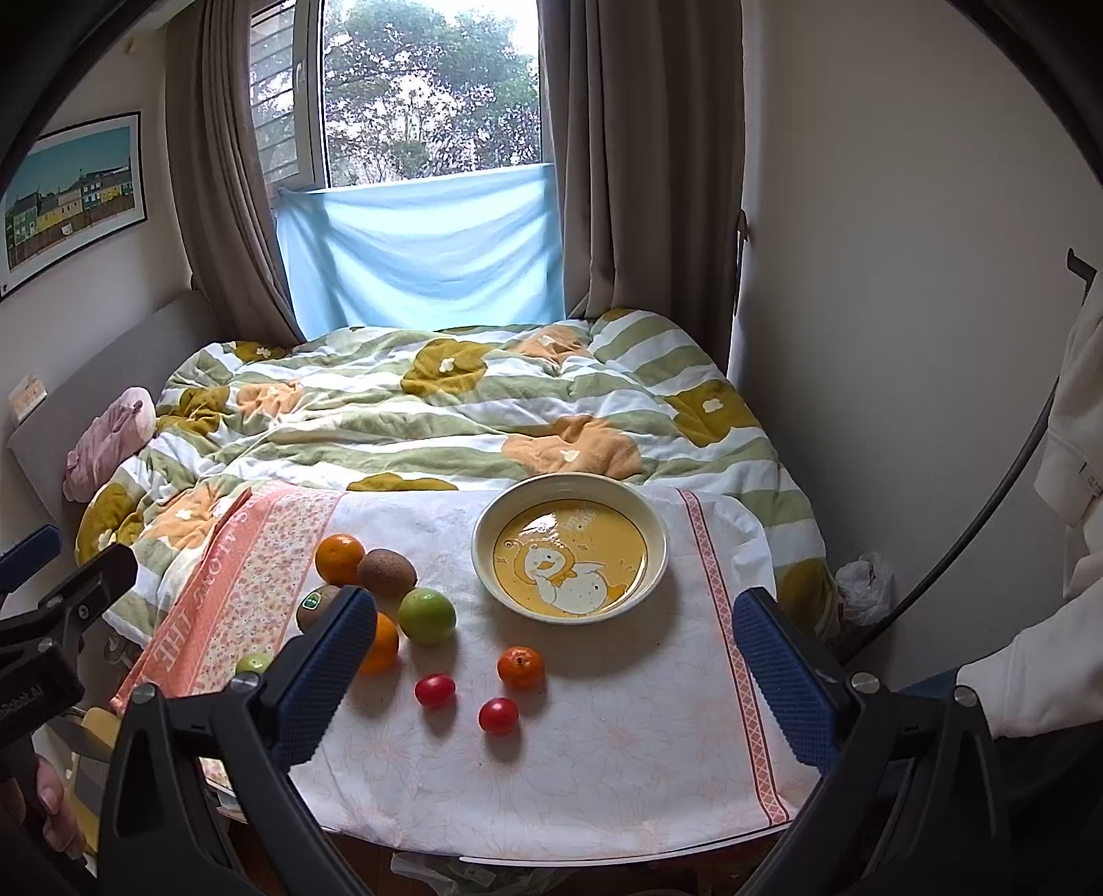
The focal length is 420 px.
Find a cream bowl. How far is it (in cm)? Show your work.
Position in the image: (485, 552)
Opposite edges: (471, 549), (667, 549)
Size in the image = 667 - 471 = 196 px
Physical size ~ 19.4 cm
Depth = focal length * physical size / size in the image = 420 * 19.4 / 196 = 41.6 cm
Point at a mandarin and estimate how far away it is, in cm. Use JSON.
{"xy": [520, 665], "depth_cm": 31.6}
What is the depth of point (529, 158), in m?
1.212
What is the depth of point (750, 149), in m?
0.971
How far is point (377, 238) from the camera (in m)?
1.336
